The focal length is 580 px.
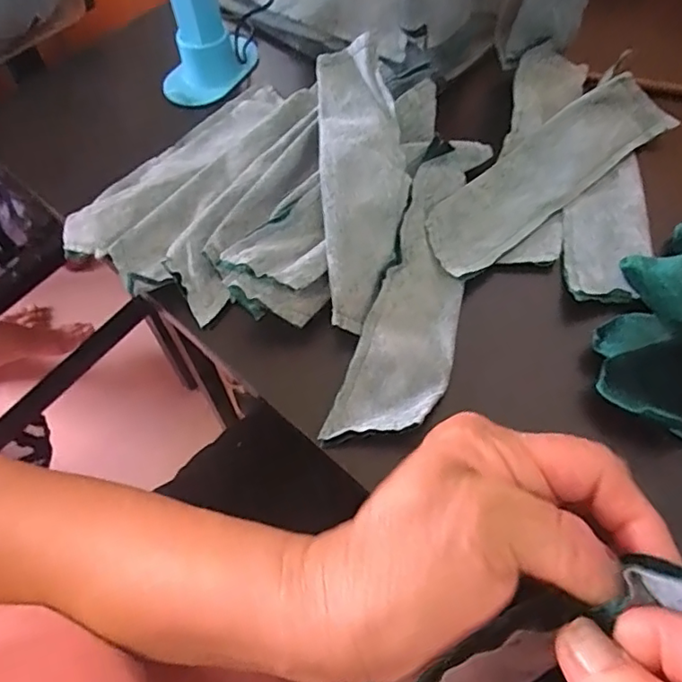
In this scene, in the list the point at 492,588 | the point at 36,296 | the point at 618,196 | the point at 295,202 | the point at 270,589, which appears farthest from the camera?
the point at 36,296

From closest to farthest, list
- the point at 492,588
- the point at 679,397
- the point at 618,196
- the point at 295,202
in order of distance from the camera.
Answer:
the point at 492,588, the point at 679,397, the point at 295,202, the point at 618,196

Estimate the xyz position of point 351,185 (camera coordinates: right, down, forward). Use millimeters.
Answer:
(6, -89, 331)

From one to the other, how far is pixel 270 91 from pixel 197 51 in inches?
2.39

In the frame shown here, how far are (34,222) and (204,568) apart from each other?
4.132 feet

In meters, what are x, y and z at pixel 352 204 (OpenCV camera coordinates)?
(0.006, -0.078, 0.328)

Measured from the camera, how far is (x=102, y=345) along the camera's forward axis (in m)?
0.84

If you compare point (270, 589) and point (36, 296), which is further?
point (36, 296)

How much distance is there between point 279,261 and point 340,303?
0.133 feet

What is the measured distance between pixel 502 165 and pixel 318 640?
0.30 m

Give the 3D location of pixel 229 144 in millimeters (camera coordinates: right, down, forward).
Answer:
(-76, -135, 394)

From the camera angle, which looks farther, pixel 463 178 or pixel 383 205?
pixel 463 178

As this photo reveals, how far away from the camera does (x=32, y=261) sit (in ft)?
2.17

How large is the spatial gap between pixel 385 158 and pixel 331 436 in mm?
165

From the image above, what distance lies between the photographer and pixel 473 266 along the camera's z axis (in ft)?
1.10

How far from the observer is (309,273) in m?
0.32

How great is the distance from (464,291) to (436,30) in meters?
0.18

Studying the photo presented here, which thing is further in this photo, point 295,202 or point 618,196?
point 618,196

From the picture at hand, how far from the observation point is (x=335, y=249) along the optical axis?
12.54 inches

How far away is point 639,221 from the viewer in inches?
14.00

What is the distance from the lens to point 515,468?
7.78 inches

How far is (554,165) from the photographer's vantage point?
0.37 metres

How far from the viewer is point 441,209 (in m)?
0.35
